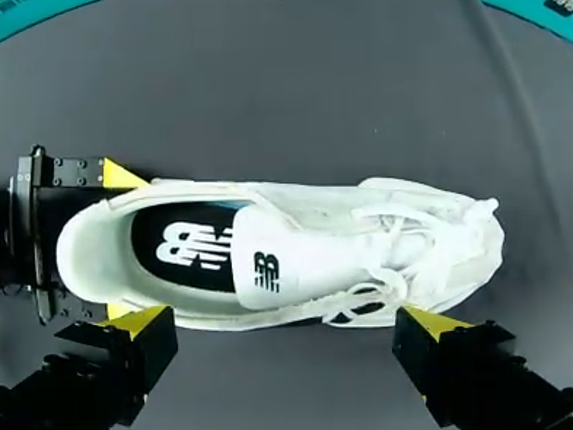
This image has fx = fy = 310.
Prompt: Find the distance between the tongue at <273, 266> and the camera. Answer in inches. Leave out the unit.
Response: 6.1

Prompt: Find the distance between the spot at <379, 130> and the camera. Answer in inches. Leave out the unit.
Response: 9.3

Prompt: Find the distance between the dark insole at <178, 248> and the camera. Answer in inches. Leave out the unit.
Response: 7.5

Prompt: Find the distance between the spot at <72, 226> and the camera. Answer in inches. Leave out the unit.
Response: 4.8

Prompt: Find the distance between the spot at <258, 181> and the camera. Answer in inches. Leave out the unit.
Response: 9.2

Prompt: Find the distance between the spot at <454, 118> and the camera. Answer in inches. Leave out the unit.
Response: 9.3

